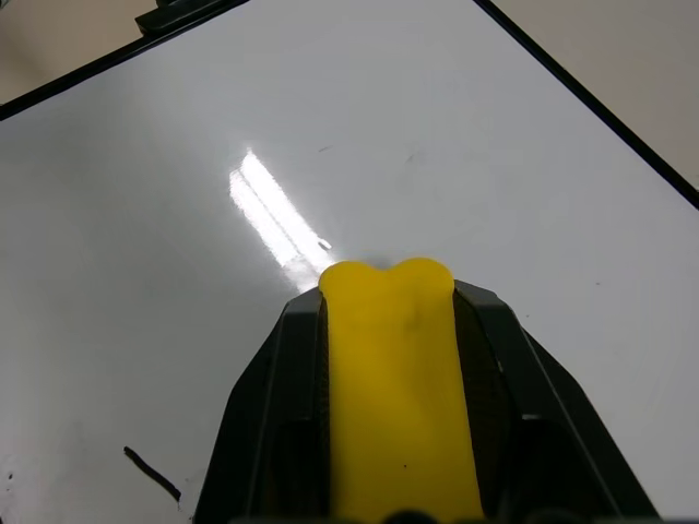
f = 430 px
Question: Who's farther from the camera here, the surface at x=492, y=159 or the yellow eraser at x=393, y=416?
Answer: surface at x=492, y=159

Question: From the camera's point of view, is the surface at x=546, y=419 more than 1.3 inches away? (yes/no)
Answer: yes

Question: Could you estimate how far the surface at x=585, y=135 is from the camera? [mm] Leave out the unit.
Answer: 131

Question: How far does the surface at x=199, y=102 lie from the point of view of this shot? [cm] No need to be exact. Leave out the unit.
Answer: 13

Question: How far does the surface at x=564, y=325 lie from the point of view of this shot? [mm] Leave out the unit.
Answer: 110

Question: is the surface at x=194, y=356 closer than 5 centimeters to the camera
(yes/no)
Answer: no

